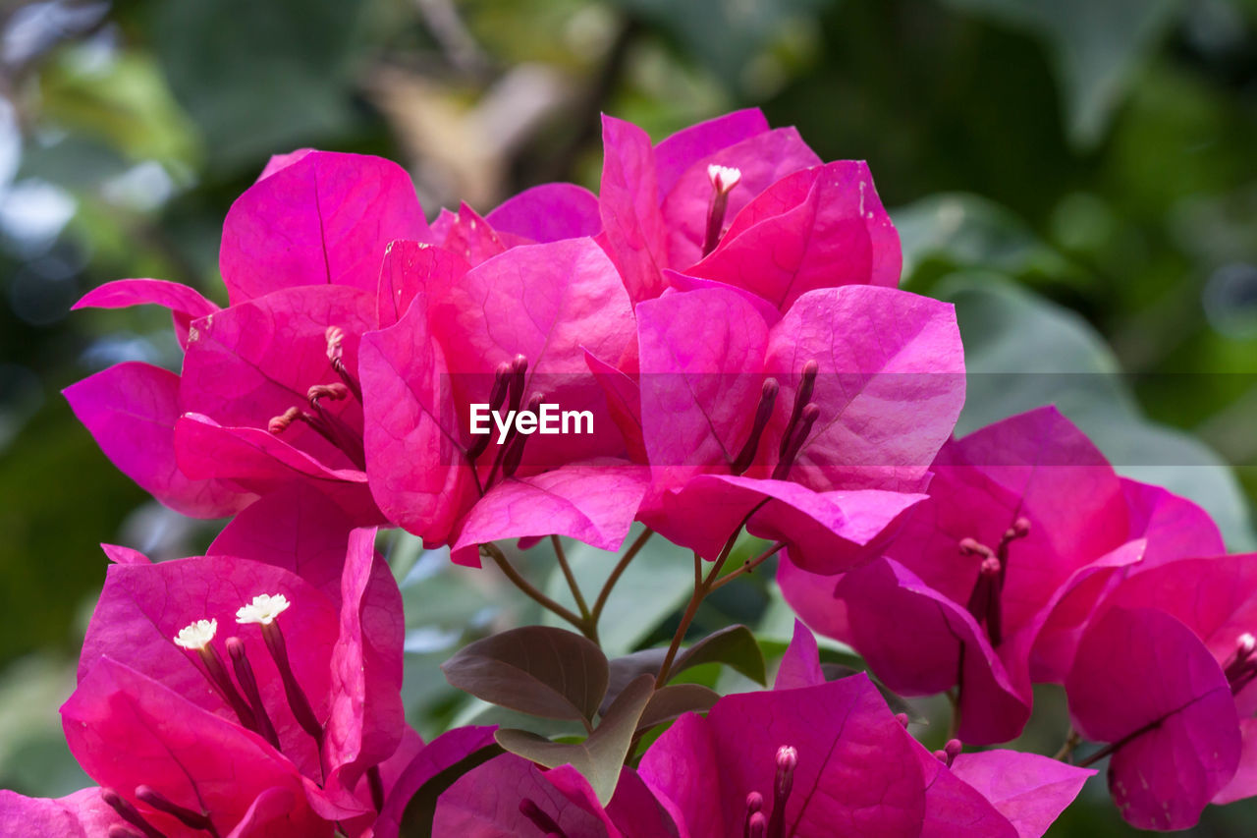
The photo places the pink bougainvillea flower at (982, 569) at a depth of 0.214 metres.
